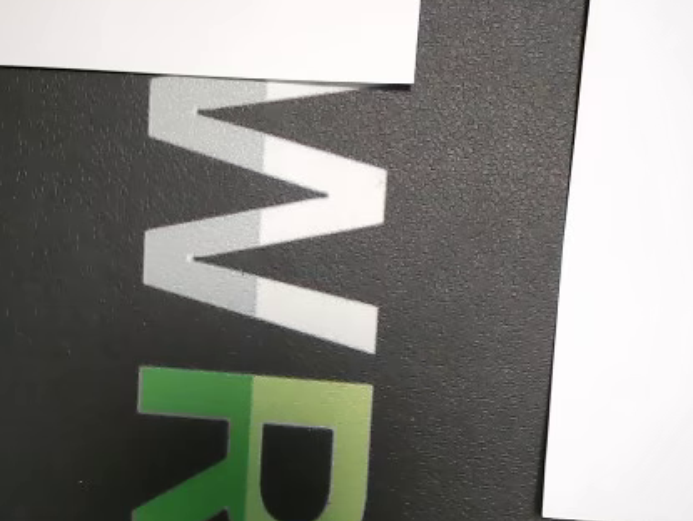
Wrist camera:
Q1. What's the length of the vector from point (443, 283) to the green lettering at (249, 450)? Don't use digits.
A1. two inches

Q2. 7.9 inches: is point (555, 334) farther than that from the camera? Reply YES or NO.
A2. NO

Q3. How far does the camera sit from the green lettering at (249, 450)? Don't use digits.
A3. four inches

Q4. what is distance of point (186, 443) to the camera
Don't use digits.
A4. five inches

